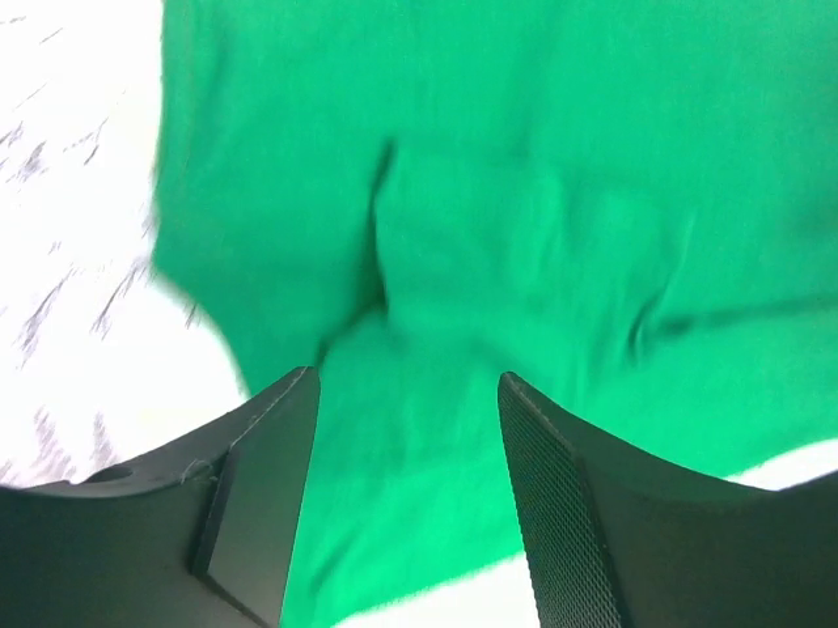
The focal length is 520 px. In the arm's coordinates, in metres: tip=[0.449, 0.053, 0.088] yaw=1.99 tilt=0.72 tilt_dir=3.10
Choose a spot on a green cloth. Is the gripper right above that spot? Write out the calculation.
Green cloth: pixel (423, 199)
Going straight down, the gripper lands at: (341, 321)
Offset right in the picture: about 0.034 m
Offset up in the picture: about 0.050 m
Picture right, in the arm's axes = (cos(yaw), sin(yaw)) = (cos(1.99), sin(1.99)) = (-0.407, 0.913)
Picture up, in the arm's axes = (-sin(yaw), cos(yaw)) = (-0.913, -0.407)
Move = offset right * picture right + offset up * picture up = 0.034 * (-0.407, 0.913) + 0.050 * (-0.913, -0.407) = (-0.059, 0.011) m
New position = tip + move = (0.449, 0.053) + (-0.059, 0.011) = (0.390, 0.064) m
Distance to move = sqrt((-0.059)^2 + 0.011^2) = 0.060 m
Lined up (within 0.02 m)? 0.060 >= 0.02, so no
